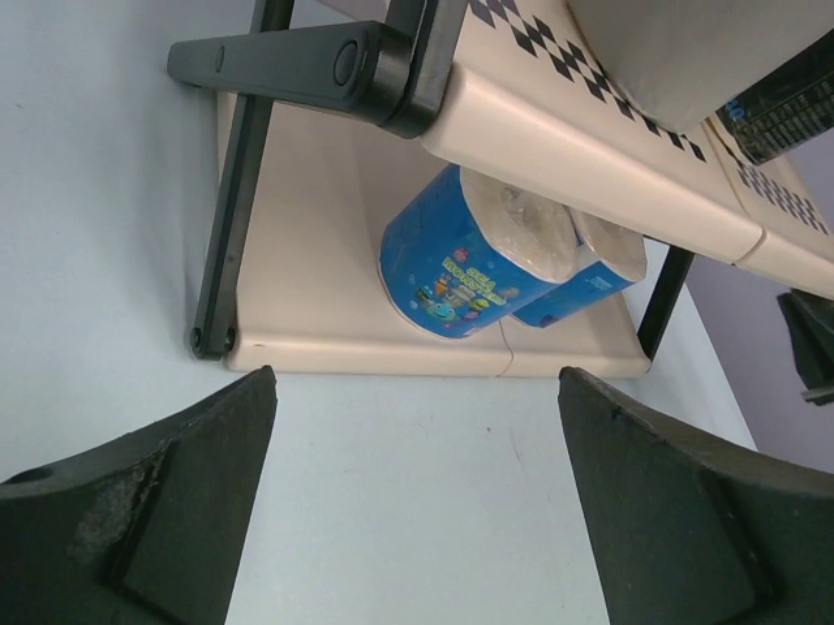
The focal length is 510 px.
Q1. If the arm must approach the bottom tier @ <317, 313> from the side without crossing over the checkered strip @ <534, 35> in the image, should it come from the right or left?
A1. left

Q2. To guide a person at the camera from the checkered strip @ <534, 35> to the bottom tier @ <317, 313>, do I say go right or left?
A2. left

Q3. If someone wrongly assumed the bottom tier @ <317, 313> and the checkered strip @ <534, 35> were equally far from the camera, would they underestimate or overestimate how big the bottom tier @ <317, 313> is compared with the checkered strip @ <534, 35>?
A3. underestimate

